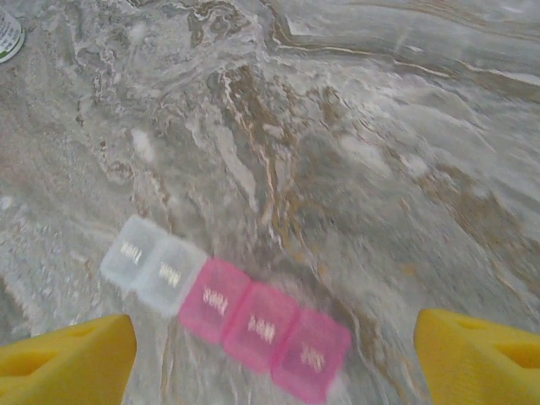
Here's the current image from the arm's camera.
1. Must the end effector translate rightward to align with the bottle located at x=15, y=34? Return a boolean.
false
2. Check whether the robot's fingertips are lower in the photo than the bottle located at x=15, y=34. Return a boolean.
true
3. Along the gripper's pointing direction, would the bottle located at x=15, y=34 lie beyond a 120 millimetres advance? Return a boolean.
true
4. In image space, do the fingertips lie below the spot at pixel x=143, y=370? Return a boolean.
false
